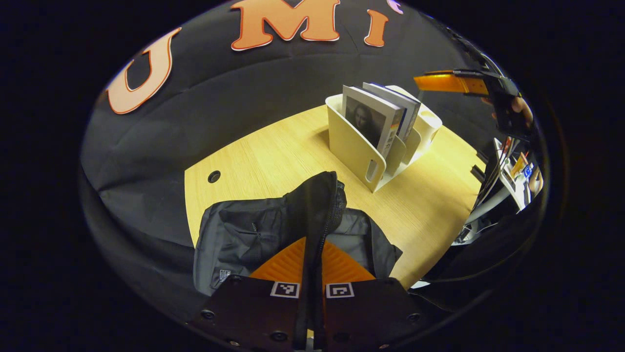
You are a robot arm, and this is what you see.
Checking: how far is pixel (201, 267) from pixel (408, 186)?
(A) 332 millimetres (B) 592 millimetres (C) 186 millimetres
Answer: B
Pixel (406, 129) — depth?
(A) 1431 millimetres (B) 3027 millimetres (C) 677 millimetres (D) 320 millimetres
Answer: D
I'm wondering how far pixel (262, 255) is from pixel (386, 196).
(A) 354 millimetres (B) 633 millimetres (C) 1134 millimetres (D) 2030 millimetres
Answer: A
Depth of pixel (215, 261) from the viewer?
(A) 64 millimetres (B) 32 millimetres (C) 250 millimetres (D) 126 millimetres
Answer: C
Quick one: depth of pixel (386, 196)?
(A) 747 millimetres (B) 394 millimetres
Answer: B
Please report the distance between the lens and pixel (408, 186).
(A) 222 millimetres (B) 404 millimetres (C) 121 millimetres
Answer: B
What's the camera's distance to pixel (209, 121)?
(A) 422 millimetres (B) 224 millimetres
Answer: A
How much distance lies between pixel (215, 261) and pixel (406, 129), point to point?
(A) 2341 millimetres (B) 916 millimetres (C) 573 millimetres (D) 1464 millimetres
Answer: C
